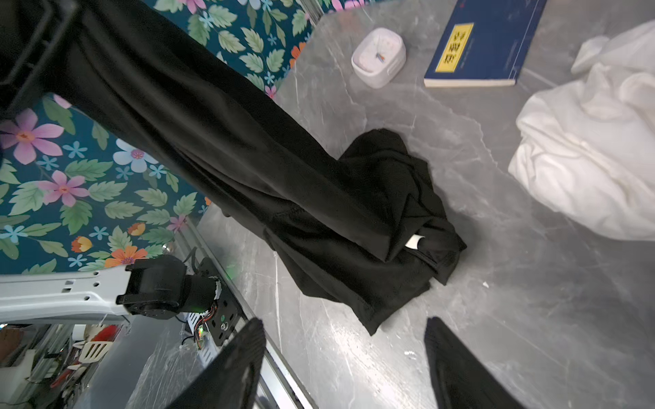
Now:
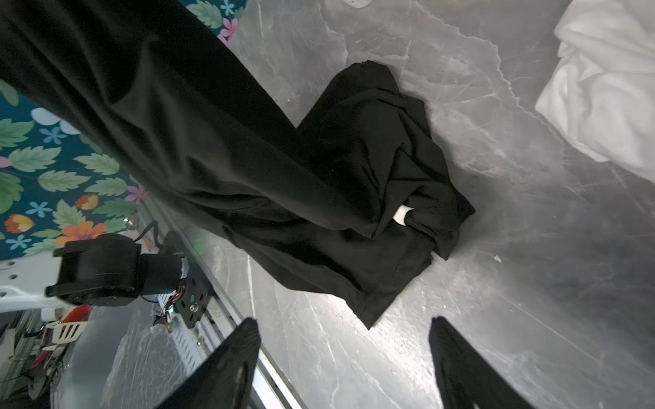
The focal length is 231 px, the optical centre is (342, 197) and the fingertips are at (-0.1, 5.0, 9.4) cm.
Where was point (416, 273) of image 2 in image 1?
[417, 293]
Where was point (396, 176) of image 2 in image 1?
[407, 214]
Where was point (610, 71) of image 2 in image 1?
[546, 152]
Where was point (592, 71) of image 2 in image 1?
[538, 150]
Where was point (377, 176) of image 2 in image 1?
[393, 213]
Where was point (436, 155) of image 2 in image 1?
[437, 202]
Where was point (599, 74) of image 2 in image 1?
[541, 153]
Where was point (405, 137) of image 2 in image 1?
[414, 187]
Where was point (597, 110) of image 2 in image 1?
[539, 176]
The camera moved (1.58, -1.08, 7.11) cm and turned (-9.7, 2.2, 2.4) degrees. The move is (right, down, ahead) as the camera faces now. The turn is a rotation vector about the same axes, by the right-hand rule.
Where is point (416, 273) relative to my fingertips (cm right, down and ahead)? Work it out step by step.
Match in image 1: (417, 293)
Lens distortion: small, but non-square pixels can throw off triangulation
Depth ≈ 22.3 cm
Right of the camera ≈ 7.1 cm
Down from the camera ≈ 6.9 cm
Offset = (right, down, depth) - fingertips = (7.1, 6.9, 22.3) - (-0.1, 5.0, 9.4) = (7.2, 1.9, 12.9) cm
Between the fingers? no
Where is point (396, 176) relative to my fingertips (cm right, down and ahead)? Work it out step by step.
Match in image 1: (407, 214)
Lens distortion: small
Corrected for the turn = (407, 214) rotated by (9.7, -2.2, -2.4) degrees = (398, 172)
Shift in y = 172 - 176 = -4 px, too small to triangulate
Depth ≈ 23.5 cm
Right of the camera = (x - centre x) · depth / focal length = (396 - 342) · 23.5 / 231 = 5.5 cm
Down from the camera = (y - centre y) · depth / focal length = (176 - 197) · 23.5 / 231 = -2.1 cm
Offset = (right, down, depth) - fingertips = (5.5, -2.1, 23.5) - (-0.1, 5.0, 9.4) = (5.6, -7.1, 14.1) cm
Between the fingers? no
